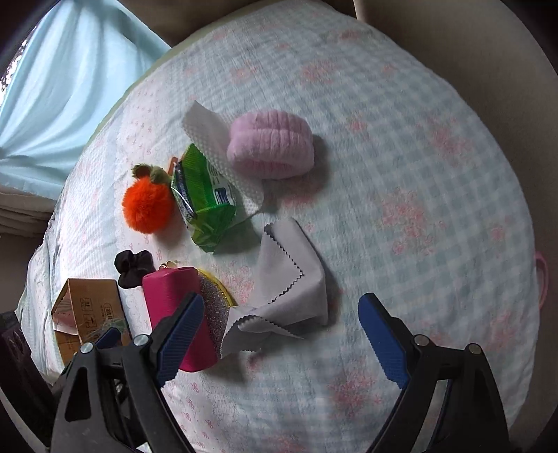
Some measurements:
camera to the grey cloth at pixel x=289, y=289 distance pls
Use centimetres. Roughly 16.7cm
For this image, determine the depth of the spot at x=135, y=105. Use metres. Roughly 0.358m
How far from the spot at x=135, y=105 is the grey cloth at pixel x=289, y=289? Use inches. Roughly 21.8in
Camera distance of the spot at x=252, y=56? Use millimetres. Roughly 245mm
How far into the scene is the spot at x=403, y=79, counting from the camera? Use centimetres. Roughly 16.0cm
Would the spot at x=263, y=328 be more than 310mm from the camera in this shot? No
